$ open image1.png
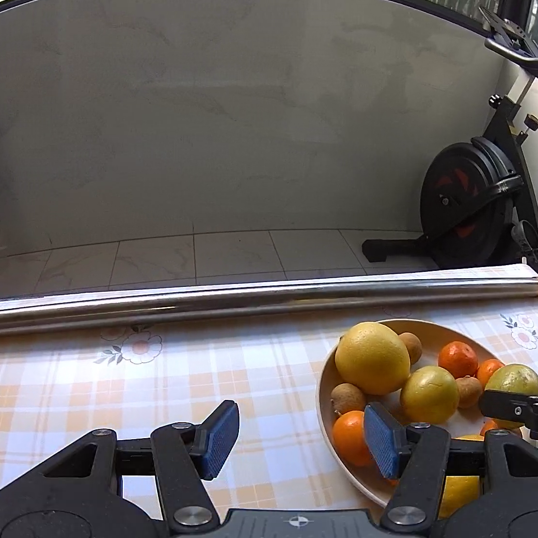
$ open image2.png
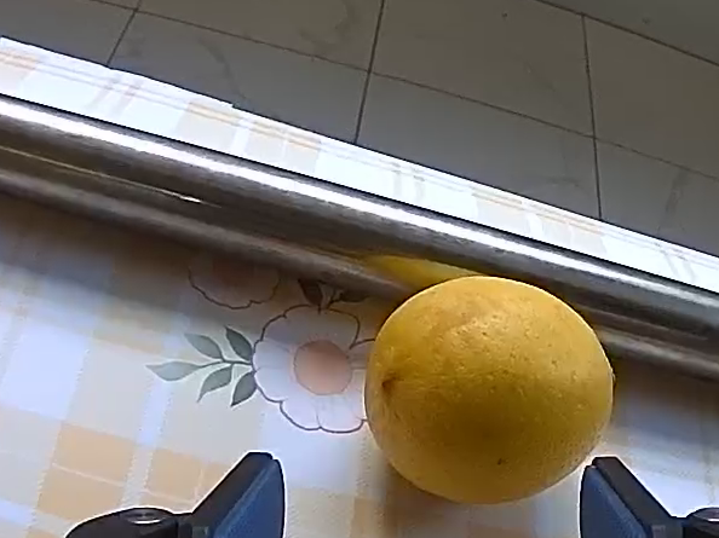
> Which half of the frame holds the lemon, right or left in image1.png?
right
